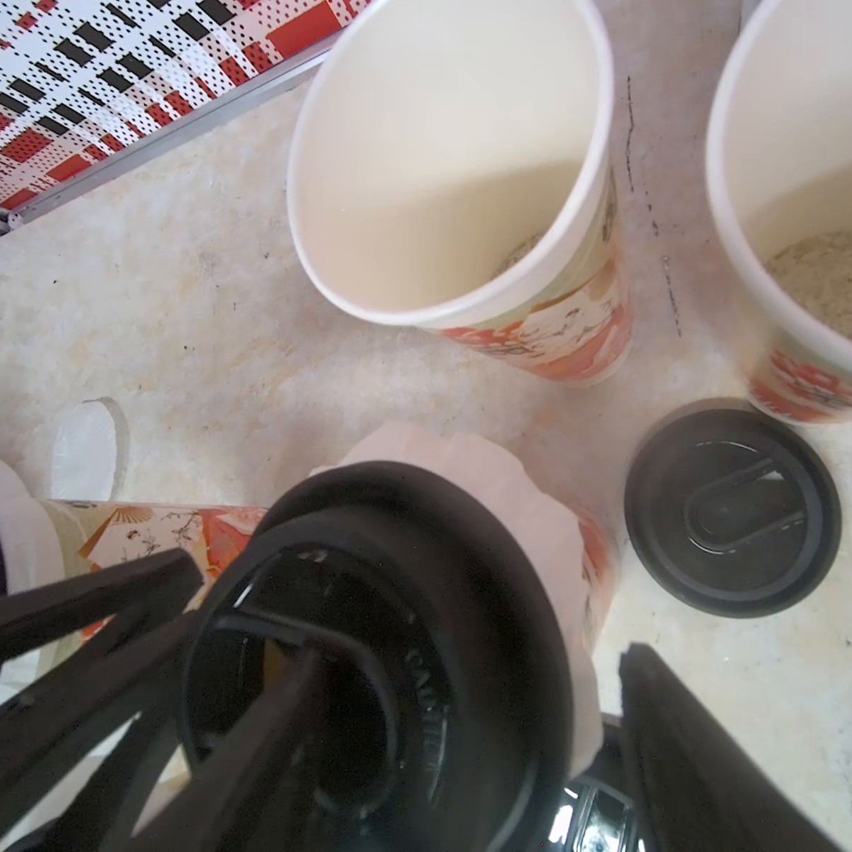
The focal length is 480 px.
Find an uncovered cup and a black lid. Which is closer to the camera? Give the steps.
Uncovered cup: pixel (452, 182), depth ≈ 18.1 cm
Black lid: pixel (731, 495), depth ≈ 21.6 cm
Compare the depths: 18.1 < 21.6
Closer: uncovered cup
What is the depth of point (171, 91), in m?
0.473
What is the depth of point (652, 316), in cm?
25.5
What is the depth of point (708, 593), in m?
0.215
